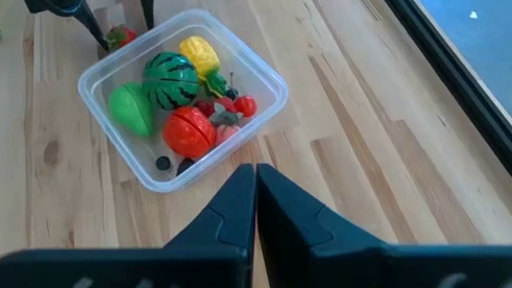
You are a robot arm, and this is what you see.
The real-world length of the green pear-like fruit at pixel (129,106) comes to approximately 6.0 centimetres.
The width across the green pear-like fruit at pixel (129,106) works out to 4.0 centimetres.
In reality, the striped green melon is 6.1 centimetres wide.
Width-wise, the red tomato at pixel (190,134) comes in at 5.3 centimetres.
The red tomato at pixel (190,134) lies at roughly 34.6 centimetres from the camera.
